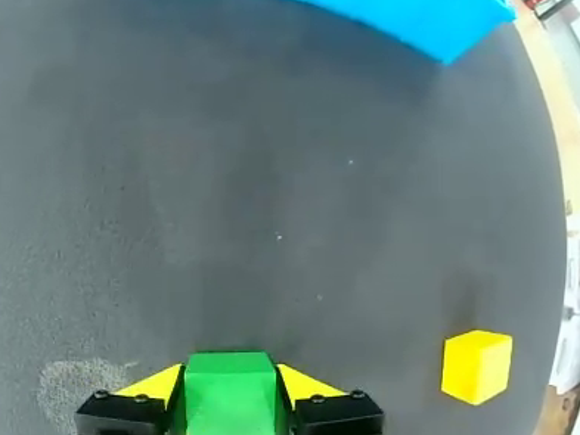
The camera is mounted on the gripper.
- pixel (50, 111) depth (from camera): 110 millimeters
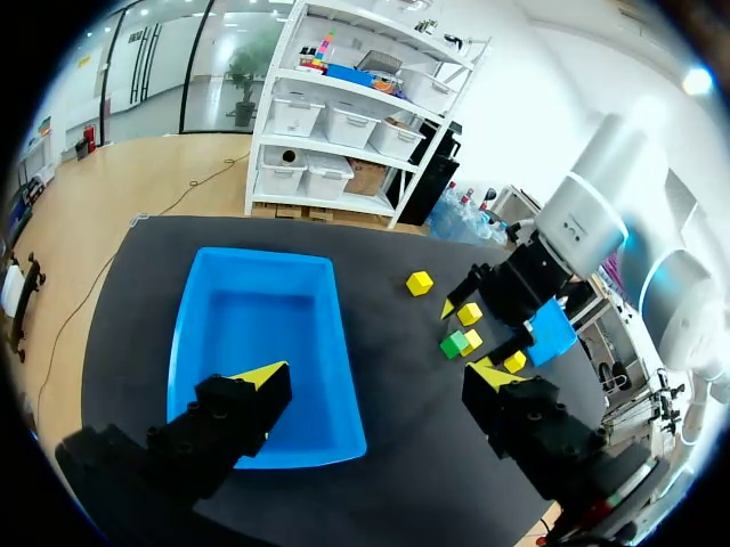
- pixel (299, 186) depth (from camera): 1462 millimeters
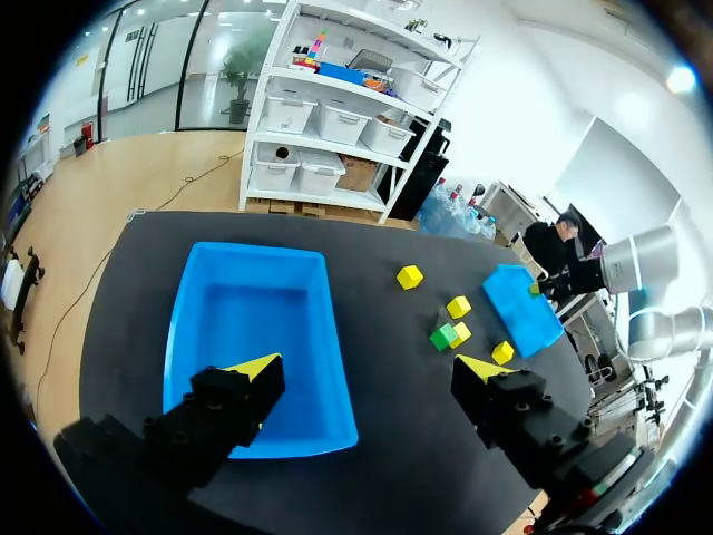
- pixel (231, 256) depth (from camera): 252 millimeters
